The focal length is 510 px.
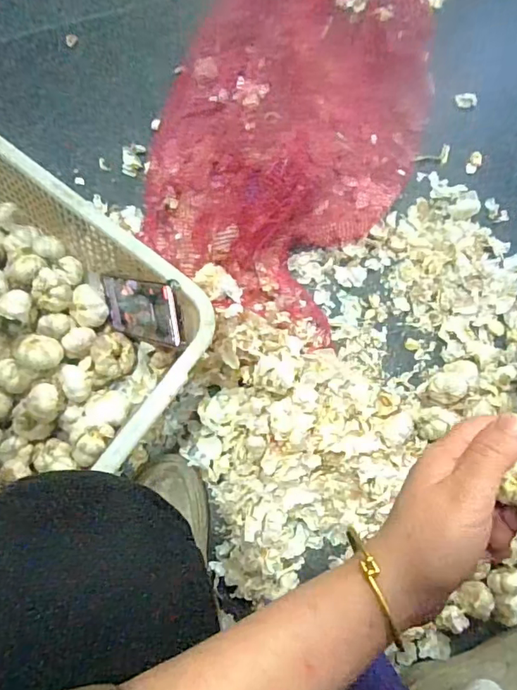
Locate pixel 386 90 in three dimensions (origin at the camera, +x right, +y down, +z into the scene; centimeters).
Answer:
(19.5, -37.5, 80.8)

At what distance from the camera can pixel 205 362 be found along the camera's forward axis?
0.707 m

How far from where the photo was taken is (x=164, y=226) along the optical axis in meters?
0.754

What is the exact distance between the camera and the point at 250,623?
0.240m

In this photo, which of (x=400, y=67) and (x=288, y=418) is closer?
(x=288, y=418)

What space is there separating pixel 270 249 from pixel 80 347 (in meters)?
0.288

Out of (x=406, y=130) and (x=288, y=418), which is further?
(x=406, y=130)

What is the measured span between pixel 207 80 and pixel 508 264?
520 millimetres

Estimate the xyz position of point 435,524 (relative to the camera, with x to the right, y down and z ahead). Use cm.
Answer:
(8.8, 8.8, 23.6)

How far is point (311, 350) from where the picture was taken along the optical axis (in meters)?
0.709

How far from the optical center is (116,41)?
833 millimetres

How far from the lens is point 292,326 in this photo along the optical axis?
2.257 ft

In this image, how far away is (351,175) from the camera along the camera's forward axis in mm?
764

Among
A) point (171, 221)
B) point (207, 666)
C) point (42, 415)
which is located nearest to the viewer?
point (207, 666)

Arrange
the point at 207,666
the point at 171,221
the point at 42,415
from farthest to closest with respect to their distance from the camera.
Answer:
the point at 171,221, the point at 42,415, the point at 207,666

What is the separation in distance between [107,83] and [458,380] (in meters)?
0.669

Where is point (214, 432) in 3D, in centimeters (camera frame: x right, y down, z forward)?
(-6.0, 12.1, 69.2)

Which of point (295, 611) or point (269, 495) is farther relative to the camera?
point (269, 495)

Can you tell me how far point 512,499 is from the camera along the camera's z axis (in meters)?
0.247

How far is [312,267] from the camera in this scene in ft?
2.483

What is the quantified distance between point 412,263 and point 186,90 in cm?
41.3

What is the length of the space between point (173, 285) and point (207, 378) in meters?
0.161

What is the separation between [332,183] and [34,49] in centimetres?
48.2
